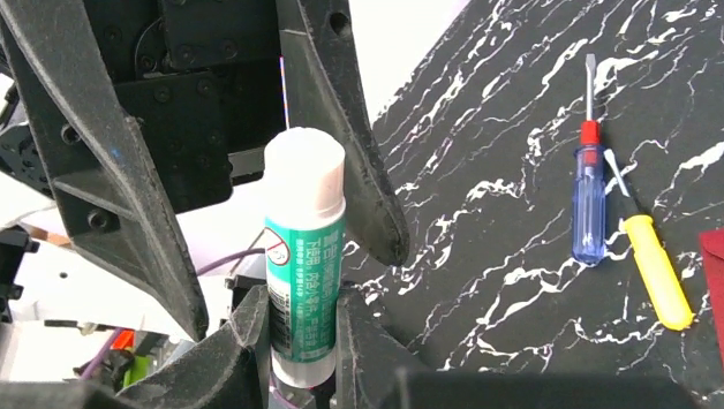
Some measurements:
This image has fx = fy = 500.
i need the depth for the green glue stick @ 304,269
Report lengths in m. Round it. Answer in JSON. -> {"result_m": 0.12}
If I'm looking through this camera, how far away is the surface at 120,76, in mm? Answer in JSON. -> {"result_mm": 153}
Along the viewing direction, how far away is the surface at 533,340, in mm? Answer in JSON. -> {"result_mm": 400}
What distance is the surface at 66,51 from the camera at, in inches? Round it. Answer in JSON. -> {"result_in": 5}
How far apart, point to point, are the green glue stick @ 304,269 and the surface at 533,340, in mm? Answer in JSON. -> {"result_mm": 334}
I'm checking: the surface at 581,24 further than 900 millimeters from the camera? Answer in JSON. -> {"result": false}
